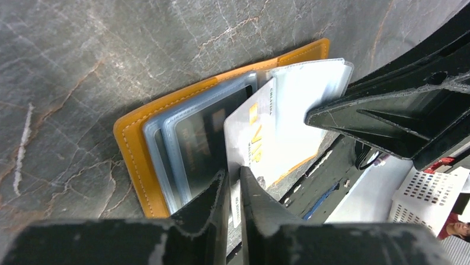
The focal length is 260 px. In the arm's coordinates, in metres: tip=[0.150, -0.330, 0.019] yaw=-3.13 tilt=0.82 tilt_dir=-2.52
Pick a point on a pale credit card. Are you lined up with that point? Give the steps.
Pale credit card: pixel (250, 123)
Spot straight below the gripper: (217, 162)
Gap right in the picture ≈ 0.013 m
Gap up in the picture ≈ 0.027 m
Picture right, in the arm's axes = (cos(yaw), sin(yaw)) = (cos(-3.13), sin(-3.13)) = (-1.000, -0.012)
Picture up, in the arm's axes = (-sin(yaw), cos(yaw)) = (0.012, -1.000)
Move = gap right · picture right + gap up · picture up = 0.013 · (-1.000, -0.012) + 0.027 · (0.012, -1.000) = (-0.013, -0.027) m
Target = tip + move = (0.150, -0.330) + (-0.013, -0.027) = (0.137, -0.357) m
Distance to move = √((-0.013)² + (-0.027)²) = 0.030 m
Lined up (within 0.02 m)? 0.030 ≥ 0.02, so no
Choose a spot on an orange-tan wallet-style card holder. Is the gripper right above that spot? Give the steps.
Orange-tan wallet-style card holder: pixel (128, 133)
Spot straight below the gripper: (217, 162)
Gap right in the picture ≈ -0.051 m
Gap up in the picture ≈ 0.037 m
Picture right, in the arm's axes = (cos(yaw), sin(yaw)) = (cos(-3.13), sin(-3.13)) = (-1.000, -0.012)
Picture up, in the arm's axes = (-sin(yaw), cos(yaw)) = (0.012, -1.000)
Move = gap right · picture right + gap up · picture up = -0.051 · (-1.000, -0.012) + 0.037 · (0.012, -1.000) = (0.051, -0.036) m
Target = tip + move = (0.150, -0.330) + (0.051, -0.036) = (0.201, -0.366) m
Distance to move = √(0.051² + (-0.036)²) = 0.062 m
Lined up (within 0.02 m)? 0.062 ≥ 0.02, so no
